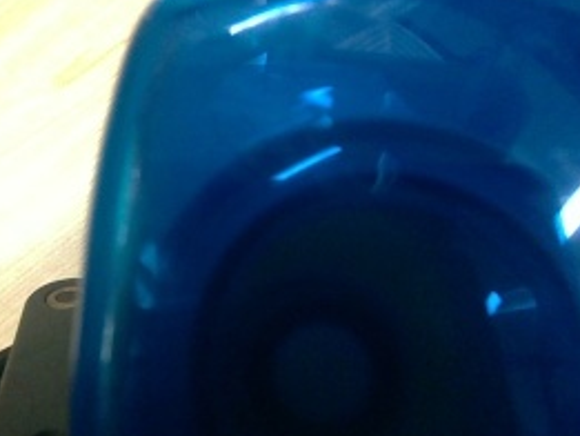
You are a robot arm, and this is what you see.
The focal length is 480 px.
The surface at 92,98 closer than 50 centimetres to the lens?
Yes.
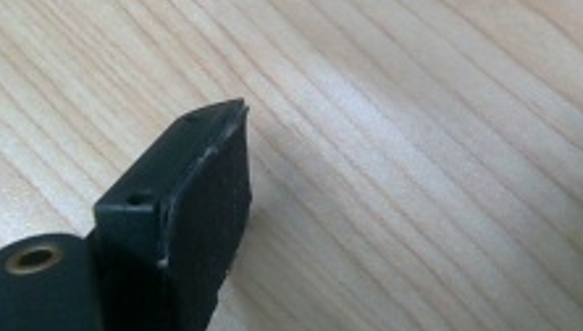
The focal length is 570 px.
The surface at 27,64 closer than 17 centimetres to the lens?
Yes.
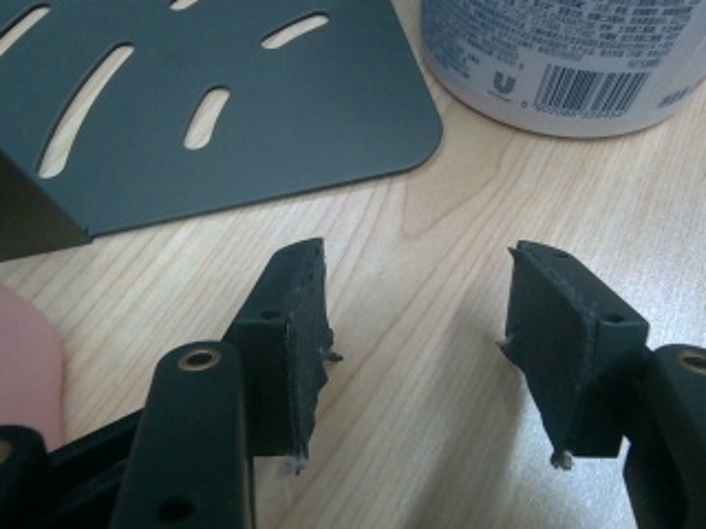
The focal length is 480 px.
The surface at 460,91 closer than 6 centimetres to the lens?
No.
